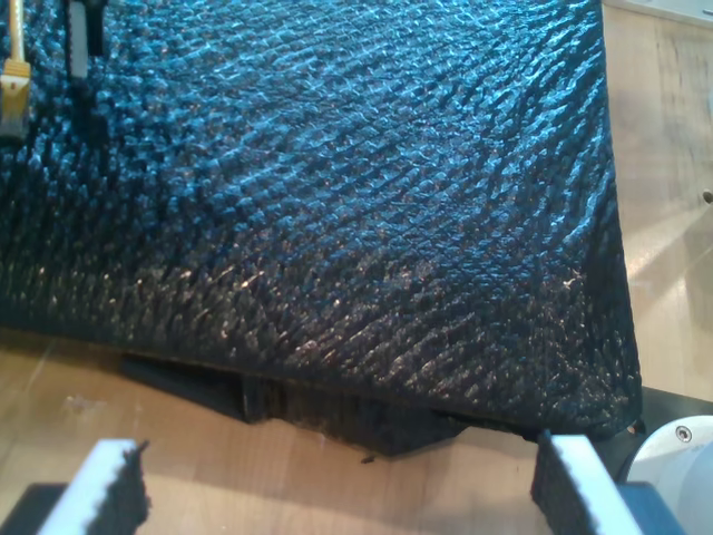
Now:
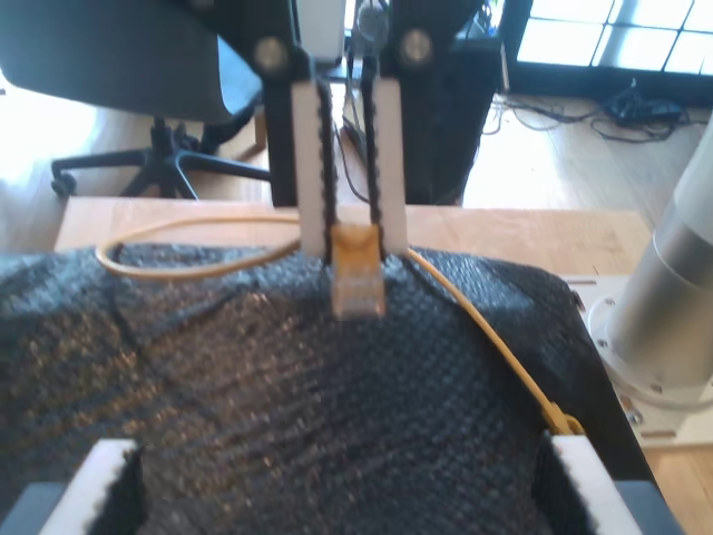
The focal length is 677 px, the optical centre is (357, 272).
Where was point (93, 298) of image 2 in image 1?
out of view
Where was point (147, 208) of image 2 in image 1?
out of view
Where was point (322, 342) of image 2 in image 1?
out of view
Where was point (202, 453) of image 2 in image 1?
out of view
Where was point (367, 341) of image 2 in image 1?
out of view
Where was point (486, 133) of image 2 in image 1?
out of view
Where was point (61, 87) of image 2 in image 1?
out of view
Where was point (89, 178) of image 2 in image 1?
out of view
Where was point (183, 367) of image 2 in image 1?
out of view
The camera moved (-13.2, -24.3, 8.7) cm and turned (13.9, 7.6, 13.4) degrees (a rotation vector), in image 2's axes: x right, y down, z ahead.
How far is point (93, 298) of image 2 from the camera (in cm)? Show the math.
Match in image 1: out of view, so can't triangulate
Depth by eye ≈ 48.8 cm
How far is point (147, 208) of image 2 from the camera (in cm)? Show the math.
Match in image 1: out of view, so can't triangulate
Depth by eye ≈ 65.0 cm
